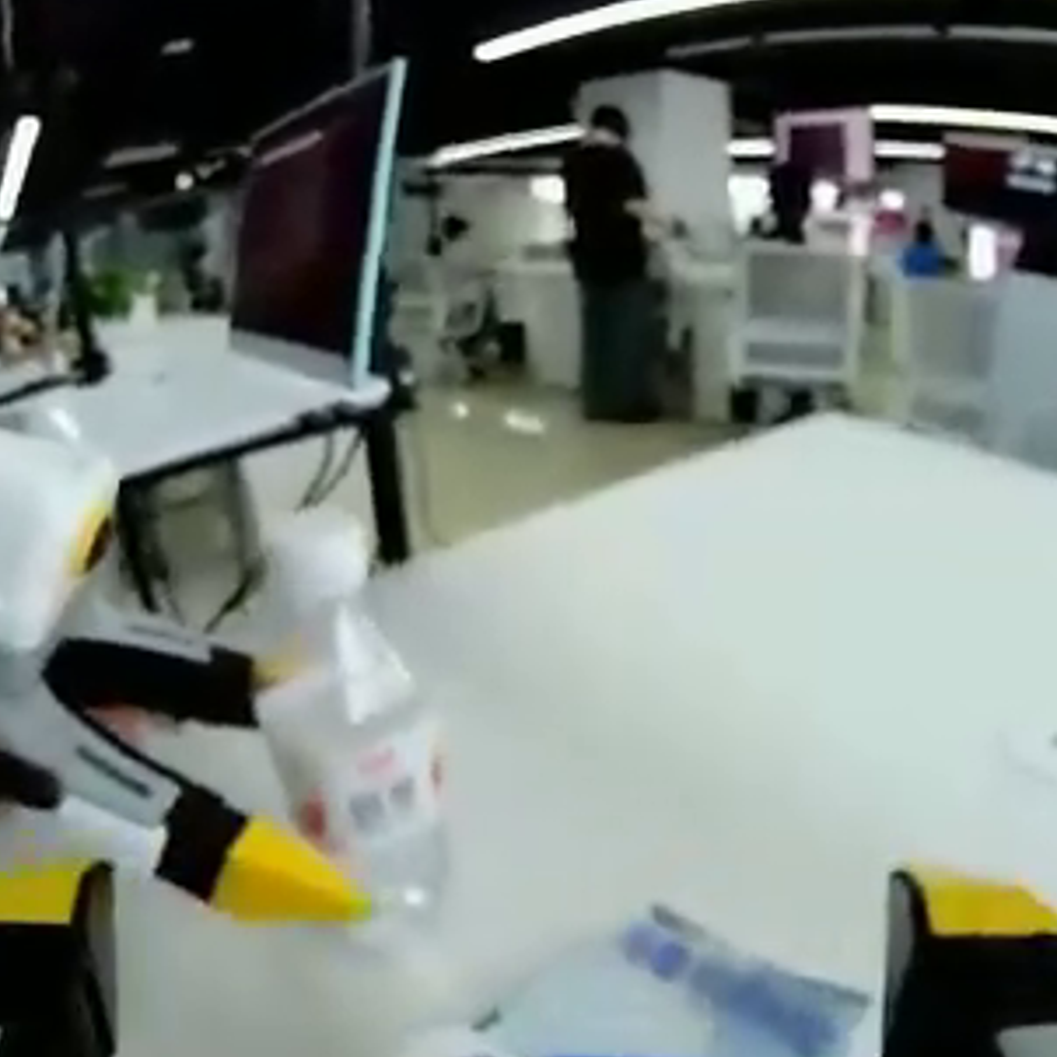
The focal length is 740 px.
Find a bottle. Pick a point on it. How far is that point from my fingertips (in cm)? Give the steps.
Where the fingertips would meet: at (548, 850), depth ≈ 12.8 cm
Bottle: at (351, 726), depth ≈ 22.7 cm
Forward = object depth - fingertip depth = 22.7 - 12.8 = 9.9 cm
Right of the fingertips ≈ -5.4 cm
Down from the fingertips ≈ 0.1 cm
Total distance = √(forward² + right² + down²) = √(9.9² + (-5.4)² + 0.1²) = 11.3 cm
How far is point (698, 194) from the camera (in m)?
4.564
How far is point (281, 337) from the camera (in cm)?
62.7
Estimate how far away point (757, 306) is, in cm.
246.7
